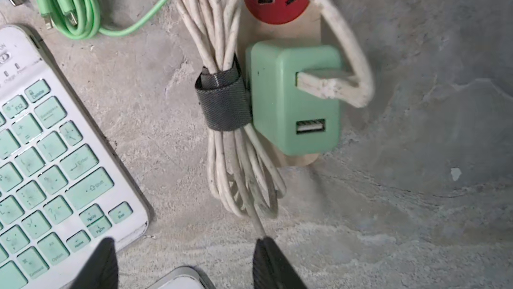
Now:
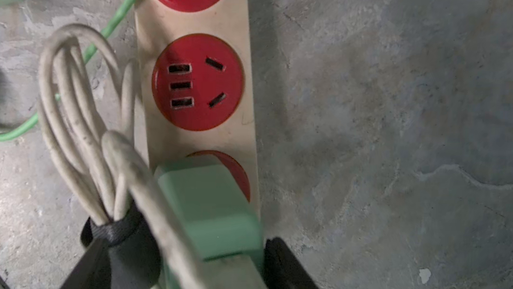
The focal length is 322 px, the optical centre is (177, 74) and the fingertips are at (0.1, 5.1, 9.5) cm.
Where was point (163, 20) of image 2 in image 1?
out of view
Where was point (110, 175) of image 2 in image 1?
[224, 33]
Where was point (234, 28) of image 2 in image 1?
out of view
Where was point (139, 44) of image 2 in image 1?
out of view
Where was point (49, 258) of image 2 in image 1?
[148, 135]
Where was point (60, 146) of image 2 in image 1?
[189, 12]
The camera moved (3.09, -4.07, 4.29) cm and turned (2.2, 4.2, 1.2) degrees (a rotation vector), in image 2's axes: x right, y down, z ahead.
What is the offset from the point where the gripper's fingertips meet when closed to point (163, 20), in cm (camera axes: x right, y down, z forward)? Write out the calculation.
Match in image 1: out of view, so can't triangulate
Estimated depth ≈ 12.6 cm
Right of the camera = (x − centre x) × depth / focal length = (163 − 177) × 12.6 / 322 = -0.5 cm
Down from the camera = (y − centre y) × depth / focal length = (20 − 74) × 12.6 / 322 = -2.1 cm
Offset = (right, down, depth) − fingertips = (-0.5, -2.1, 12.6) − (0.1, 5.1, 9.5) = (-0.6, -7.2, 3.1) cm
Is that point where the fingertips would close? no
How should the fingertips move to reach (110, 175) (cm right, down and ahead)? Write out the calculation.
Match in image 1: (224, 33)
Lens distortion: small, but non-square pixels can throw off triangulation
Estimated depth ≈ 10.4 cm
Right of the camera ≈ -2.2 cm
Down from the camera ≈ 3.0 cm
Offset = (right, down, depth) − fingertips = (-2.2, 3.0, 10.4) − (0.1, 5.1, 9.5) = (-2.3, -2.1, 0.9) cm
Is that point where the fingertips would close? no
